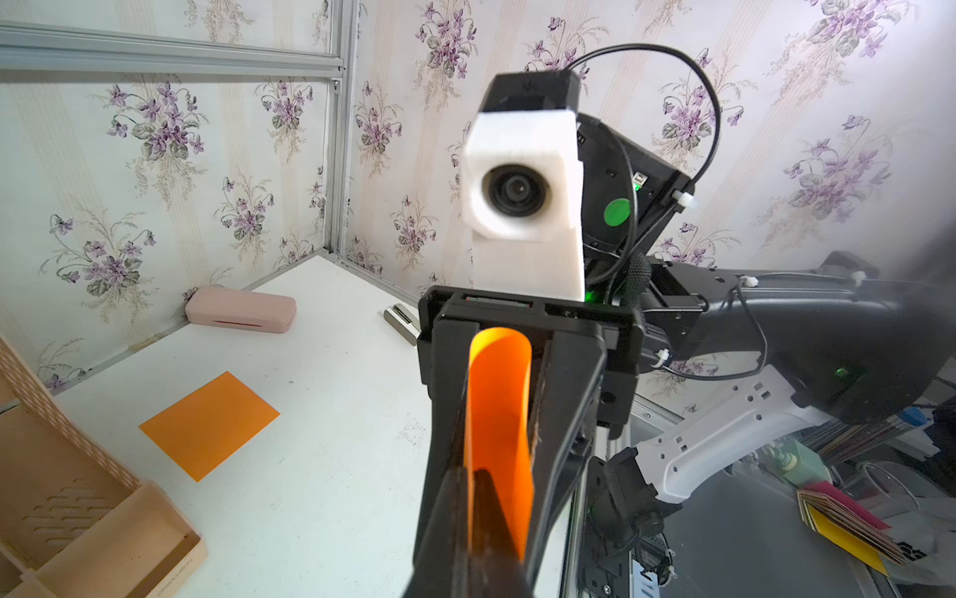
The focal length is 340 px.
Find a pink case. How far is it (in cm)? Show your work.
Pixel: (227, 308)
Edges: (238, 328), (242, 290)
Span in pixels = √((242 - 238)² + (328 - 290)²) = 38 px
True span ≈ 6.9 cm
Distance = focal length × true span / span in pixels = 340 × 6.9 / 38 = 61.7 cm
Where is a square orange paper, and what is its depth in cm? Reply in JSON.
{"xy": [204, 428], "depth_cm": 46.9}
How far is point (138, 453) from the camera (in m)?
0.425
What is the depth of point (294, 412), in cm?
52.2
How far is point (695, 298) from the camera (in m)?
0.241
